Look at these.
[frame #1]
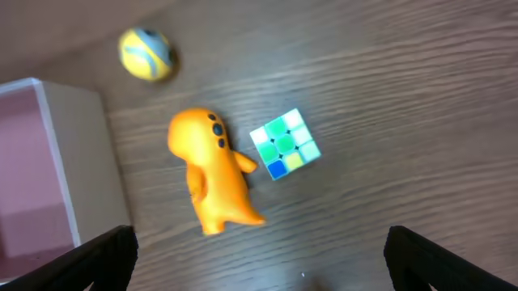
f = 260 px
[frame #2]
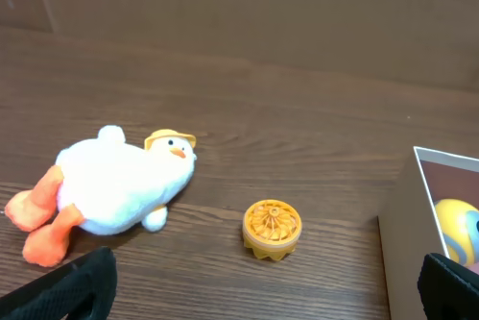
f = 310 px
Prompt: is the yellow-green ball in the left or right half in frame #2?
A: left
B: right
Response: B

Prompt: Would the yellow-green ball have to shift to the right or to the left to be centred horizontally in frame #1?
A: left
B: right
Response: B

